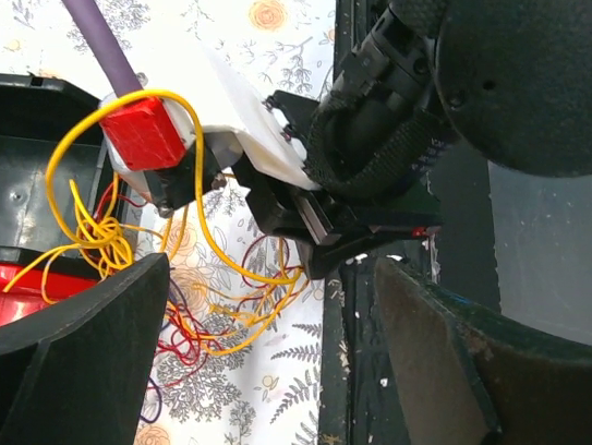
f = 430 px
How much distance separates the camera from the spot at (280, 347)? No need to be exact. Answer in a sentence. I'd say 32 cm.
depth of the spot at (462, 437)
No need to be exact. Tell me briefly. 8 cm.
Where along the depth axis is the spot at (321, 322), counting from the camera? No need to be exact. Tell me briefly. 32 cm.
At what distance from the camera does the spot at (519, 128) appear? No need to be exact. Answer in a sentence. It's roughly 9 cm from the lens.
